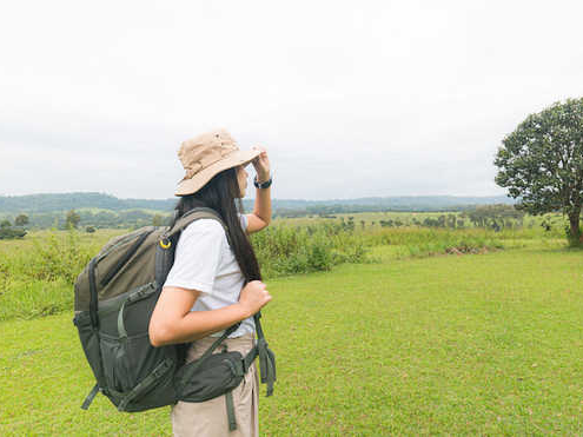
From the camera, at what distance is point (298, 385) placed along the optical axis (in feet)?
12.0

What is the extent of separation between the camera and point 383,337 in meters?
4.81

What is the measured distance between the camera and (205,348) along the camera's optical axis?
1.45 metres

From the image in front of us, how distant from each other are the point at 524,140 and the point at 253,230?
48.2 feet

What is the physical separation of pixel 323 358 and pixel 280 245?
7593 millimetres

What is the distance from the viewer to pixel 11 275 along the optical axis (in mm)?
8239

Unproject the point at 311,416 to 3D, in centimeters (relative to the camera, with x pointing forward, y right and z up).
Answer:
(313, 20, -193)

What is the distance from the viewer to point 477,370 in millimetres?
3676

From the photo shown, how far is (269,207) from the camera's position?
2215mm

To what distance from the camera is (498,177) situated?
13144mm

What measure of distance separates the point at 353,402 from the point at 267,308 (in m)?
3.68

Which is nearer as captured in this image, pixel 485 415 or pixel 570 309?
pixel 485 415

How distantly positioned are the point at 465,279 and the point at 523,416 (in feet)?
19.2

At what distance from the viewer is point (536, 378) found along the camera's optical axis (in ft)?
11.2

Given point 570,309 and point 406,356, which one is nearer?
point 406,356

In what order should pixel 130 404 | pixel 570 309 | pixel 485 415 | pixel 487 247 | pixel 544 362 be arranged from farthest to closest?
pixel 487 247 → pixel 570 309 → pixel 544 362 → pixel 485 415 → pixel 130 404

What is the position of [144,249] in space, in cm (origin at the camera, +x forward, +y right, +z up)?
(137, -61, -13)

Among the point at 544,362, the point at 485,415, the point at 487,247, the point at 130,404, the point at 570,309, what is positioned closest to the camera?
the point at 130,404

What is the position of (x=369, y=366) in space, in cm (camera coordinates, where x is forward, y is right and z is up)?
(396, 97, -185)

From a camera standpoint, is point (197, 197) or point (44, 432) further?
point (44, 432)

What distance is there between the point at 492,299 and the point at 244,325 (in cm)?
650

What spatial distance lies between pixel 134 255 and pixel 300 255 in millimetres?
9788

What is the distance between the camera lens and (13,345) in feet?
17.1
